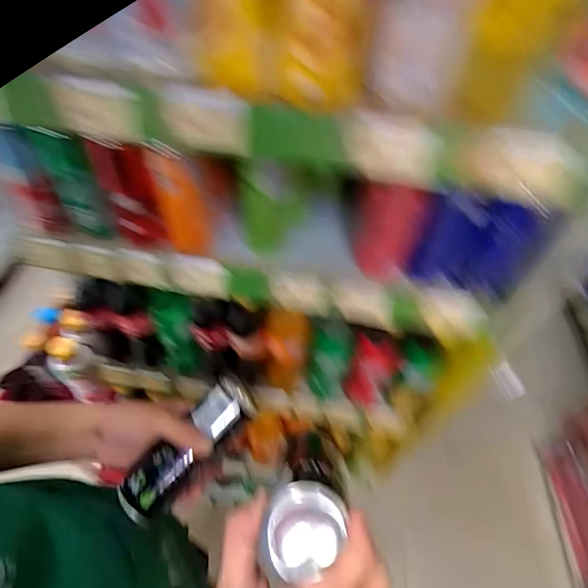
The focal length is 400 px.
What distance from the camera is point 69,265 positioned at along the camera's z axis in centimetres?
51.0

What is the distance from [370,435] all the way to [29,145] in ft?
2.228

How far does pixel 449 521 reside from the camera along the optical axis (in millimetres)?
1138

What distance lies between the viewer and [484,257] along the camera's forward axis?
420 millimetres

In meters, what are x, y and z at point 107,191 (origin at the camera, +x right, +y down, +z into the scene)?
(-0.204, -0.112, 0.433)

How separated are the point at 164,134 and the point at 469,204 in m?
0.285

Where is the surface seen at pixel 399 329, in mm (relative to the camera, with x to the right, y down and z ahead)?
(133, 44, 499)

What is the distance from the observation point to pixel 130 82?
34.1cm

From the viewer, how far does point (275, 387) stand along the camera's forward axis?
0.728 m

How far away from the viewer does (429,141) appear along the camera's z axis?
342 millimetres

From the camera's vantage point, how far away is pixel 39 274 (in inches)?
30.34

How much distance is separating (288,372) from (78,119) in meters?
0.498

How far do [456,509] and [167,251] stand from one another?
1135 millimetres

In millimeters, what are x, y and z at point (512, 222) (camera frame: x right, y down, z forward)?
(208, -68, 376)

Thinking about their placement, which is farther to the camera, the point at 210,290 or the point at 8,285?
the point at 8,285

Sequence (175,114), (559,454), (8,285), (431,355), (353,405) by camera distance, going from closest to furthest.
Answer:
(175,114) < (431,355) < (353,405) < (8,285) < (559,454)

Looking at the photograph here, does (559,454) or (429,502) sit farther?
(559,454)

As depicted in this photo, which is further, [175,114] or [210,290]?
[210,290]

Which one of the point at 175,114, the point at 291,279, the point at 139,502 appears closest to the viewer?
the point at 175,114

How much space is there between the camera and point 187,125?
0.345 m

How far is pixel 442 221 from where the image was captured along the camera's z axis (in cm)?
39.1

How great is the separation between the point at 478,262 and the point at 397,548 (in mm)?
1069

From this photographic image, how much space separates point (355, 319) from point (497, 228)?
19.3 centimetres
